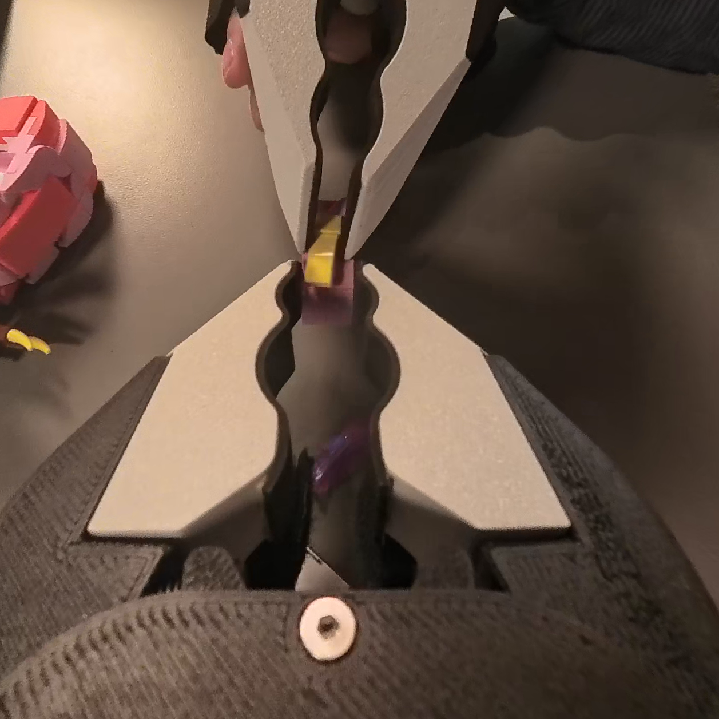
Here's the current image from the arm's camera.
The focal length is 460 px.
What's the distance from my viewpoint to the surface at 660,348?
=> ~7.7 in
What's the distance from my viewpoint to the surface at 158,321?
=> ~6.5 in
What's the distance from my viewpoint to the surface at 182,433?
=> ~3.1 in
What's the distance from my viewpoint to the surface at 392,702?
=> ~1.9 in
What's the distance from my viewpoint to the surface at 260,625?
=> ~2.1 in
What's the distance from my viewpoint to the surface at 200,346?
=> ~3.8 in
